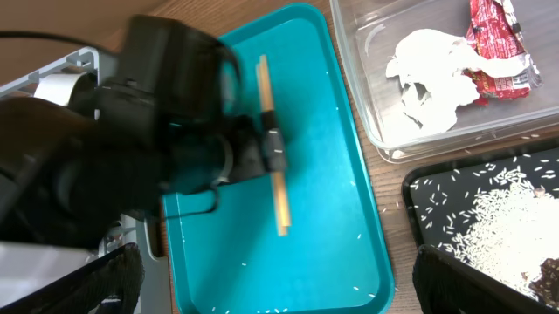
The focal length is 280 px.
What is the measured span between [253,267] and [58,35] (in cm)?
57.6

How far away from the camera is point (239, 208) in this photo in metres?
0.40

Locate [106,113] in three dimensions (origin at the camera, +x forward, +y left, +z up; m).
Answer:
(0.187, 0.113, 0.028)

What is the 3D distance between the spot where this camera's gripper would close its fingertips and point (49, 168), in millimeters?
109

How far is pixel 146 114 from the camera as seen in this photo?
17.3 centimetres

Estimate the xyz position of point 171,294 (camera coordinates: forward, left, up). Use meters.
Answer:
(0.429, 0.161, -0.211)

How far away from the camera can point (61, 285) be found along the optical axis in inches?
2.56

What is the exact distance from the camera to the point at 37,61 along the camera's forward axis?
0.62 metres

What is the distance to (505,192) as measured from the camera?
0.29 meters

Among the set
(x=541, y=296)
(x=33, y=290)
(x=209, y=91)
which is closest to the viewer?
(x=33, y=290)

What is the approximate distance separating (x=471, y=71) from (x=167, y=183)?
299 mm

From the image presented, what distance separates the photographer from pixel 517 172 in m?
0.28

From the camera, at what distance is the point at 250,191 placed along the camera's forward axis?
39.7cm

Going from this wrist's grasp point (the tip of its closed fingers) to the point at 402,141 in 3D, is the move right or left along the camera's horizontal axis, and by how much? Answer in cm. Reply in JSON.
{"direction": "right", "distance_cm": 14.0}

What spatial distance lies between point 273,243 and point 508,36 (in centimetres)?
34.3

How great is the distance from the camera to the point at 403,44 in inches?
12.03

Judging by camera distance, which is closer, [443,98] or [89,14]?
[443,98]

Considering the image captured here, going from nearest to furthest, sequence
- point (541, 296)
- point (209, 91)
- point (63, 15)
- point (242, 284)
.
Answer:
point (209, 91)
point (541, 296)
point (242, 284)
point (63, 15)

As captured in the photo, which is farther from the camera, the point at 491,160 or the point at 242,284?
the point at 242,284

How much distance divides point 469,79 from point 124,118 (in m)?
0.30

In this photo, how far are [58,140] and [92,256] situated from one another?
2.73 inches

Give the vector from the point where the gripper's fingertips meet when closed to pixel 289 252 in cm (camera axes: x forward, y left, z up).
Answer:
(27.2, -1.6, -9.0)

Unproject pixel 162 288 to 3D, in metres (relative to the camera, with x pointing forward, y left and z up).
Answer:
(0.419, 0.170, -0.197)

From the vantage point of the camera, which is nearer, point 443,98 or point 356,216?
point 443,98

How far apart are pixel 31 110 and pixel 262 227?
28.8 cm

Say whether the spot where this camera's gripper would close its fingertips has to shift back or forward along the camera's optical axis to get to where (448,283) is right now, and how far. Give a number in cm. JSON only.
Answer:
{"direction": "back", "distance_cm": 1.8}

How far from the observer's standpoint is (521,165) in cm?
28.4
